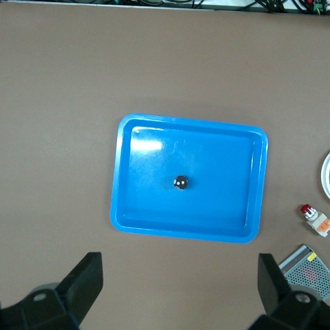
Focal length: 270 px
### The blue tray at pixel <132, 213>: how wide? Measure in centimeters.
33.4

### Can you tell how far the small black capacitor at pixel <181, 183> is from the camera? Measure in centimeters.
56.9

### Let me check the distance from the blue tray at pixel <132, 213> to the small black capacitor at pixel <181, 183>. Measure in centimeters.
14.6

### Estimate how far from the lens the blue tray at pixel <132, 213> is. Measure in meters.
0.619

